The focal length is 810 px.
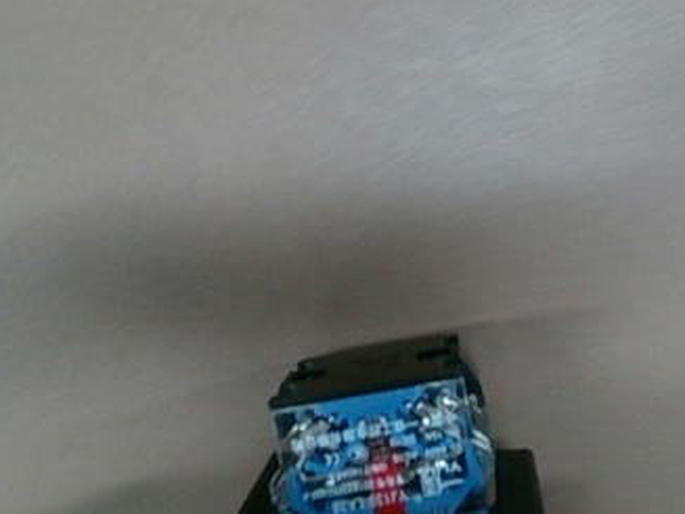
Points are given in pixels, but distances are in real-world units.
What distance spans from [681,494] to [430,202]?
0.256 feet

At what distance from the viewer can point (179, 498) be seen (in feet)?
0.554

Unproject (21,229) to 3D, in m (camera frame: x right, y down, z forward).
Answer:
(-0.061, -0.006, 0.166)

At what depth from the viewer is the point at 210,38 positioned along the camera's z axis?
0.159 m

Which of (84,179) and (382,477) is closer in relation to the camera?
(382,477)

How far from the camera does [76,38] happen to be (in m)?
0.161

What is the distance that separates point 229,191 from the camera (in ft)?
0.530

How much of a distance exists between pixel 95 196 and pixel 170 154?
1.7cm

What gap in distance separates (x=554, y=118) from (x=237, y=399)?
0.083m

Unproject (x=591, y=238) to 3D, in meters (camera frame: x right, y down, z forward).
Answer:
(0.049, -0.004, 0.156)

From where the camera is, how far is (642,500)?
161 millimetres

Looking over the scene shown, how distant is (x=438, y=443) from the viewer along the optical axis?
5.38 inches

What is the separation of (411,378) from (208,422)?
0.157ft

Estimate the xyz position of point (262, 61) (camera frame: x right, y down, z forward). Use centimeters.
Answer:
(-1.5, -3.8, 15.8)

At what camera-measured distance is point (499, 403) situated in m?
0.161

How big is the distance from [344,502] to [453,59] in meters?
0.083

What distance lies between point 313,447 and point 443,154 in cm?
6.0

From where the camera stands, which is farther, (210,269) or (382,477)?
(210,269)

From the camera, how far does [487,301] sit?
159mm

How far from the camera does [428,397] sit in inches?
5.35

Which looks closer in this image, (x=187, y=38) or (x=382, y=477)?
(x=382, y=477)
